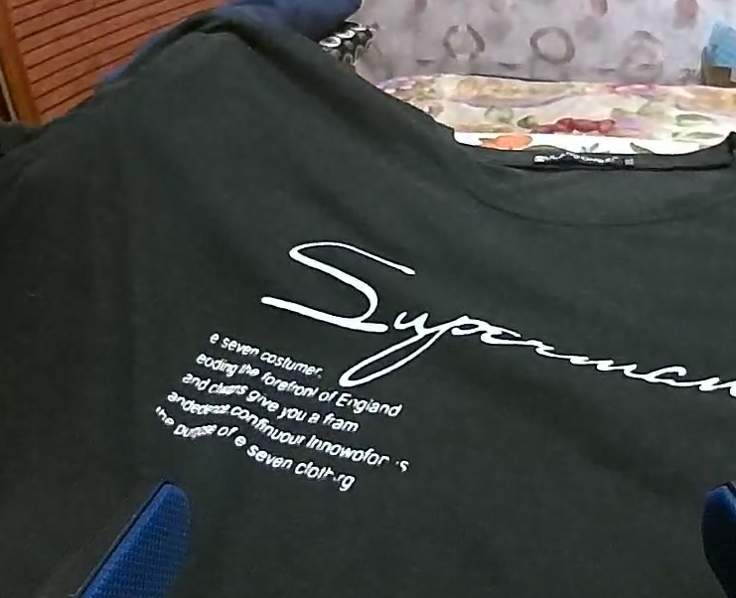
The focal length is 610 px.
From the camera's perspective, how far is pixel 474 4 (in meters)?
1.917

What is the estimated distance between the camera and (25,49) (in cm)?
72.8

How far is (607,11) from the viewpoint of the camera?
1706 mm

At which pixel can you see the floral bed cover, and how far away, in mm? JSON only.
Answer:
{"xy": [598, 111], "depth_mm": 1131}

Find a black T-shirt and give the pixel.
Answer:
[551, 277]

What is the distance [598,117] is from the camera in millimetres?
1112

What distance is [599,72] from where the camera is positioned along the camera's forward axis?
72.10 inches

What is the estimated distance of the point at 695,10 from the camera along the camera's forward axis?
1.554 metres

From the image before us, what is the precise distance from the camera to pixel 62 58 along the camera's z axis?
0.792 metres

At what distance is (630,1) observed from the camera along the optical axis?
1652 mm
